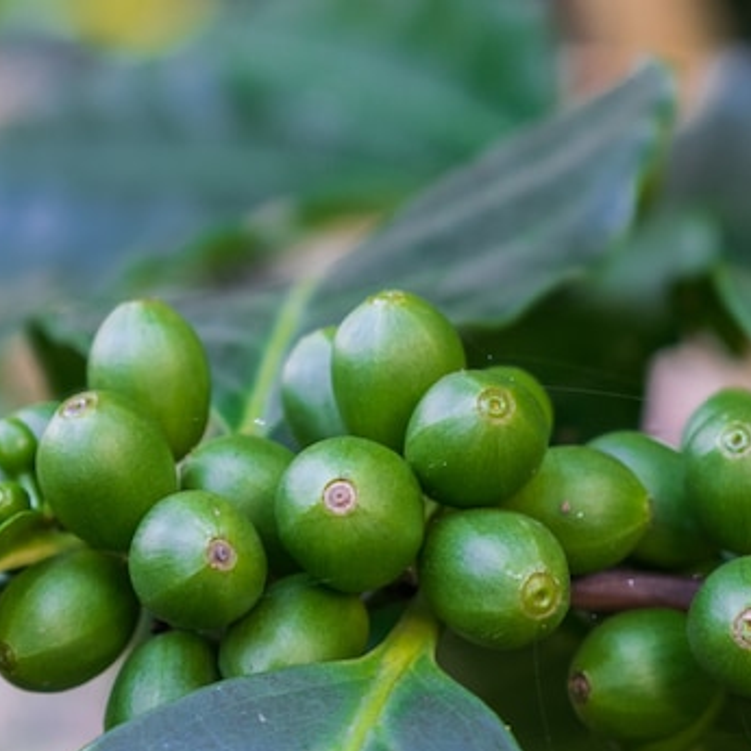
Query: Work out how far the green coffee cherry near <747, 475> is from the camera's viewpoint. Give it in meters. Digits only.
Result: 0.207
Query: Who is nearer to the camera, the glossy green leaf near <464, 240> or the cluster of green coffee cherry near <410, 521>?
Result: cluster of green coffee cherry
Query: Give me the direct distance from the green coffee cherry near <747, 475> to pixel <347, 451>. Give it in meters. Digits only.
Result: 0.037
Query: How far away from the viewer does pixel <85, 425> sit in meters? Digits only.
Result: 0.200
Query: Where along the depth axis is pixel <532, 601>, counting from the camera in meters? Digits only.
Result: 0.197
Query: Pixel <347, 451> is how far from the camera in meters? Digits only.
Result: 0.198
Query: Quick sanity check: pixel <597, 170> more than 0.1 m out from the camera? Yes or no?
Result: Yes.
